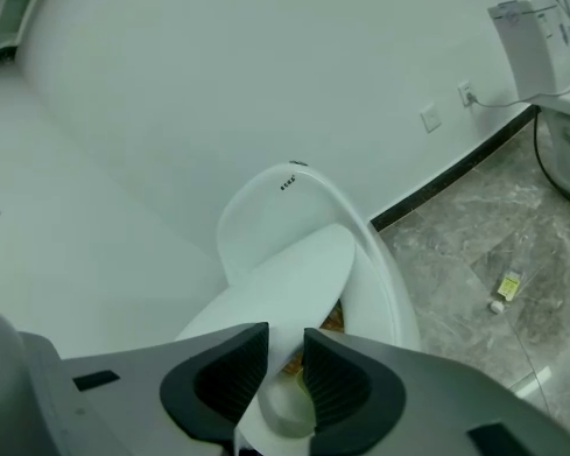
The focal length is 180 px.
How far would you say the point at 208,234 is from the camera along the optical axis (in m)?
0.841

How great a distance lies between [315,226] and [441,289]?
1.575 feet

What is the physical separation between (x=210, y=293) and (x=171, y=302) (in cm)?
19.9

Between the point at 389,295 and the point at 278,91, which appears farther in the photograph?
the point at 278,91

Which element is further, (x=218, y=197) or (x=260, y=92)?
(x=218, y=197)

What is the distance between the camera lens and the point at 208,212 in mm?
769

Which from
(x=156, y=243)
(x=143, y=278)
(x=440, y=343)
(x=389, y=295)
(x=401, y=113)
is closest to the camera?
(x=389, y=295)

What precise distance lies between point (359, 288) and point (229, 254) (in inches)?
14.49

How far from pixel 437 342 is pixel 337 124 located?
0.762 meters

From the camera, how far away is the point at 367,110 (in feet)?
1.662

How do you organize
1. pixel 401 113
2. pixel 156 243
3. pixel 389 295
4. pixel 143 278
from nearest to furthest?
1. pixel 389 295
2. pixel 401 113
3. pixel 143 278
4. pixel 156 243

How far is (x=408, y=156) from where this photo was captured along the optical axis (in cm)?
57.8

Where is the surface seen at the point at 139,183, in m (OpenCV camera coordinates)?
(-0.675, -0.216, 0.684)

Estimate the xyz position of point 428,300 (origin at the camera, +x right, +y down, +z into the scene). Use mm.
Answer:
(468, 230, 442)

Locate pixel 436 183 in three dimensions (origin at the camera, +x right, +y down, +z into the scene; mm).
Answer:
(660, -209, 614)

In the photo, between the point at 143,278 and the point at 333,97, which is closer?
the point at 333,97

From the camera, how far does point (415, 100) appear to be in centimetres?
45.9

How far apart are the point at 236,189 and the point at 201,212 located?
214 mm

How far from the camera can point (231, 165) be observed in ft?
2.117

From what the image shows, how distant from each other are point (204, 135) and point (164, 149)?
18.8 cm

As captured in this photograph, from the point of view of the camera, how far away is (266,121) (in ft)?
1.818

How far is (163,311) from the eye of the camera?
1.868 ft

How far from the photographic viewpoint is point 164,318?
0.557 meters
